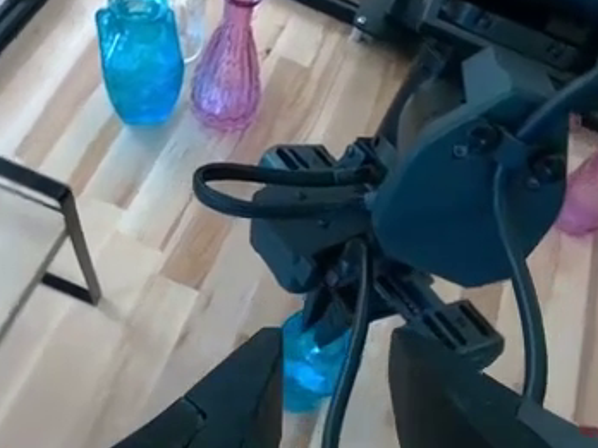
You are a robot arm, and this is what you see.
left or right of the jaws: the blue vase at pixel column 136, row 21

left

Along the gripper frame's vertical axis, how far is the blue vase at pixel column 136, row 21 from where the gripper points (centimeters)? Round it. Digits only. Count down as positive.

-8

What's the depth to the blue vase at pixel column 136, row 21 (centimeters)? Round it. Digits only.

45

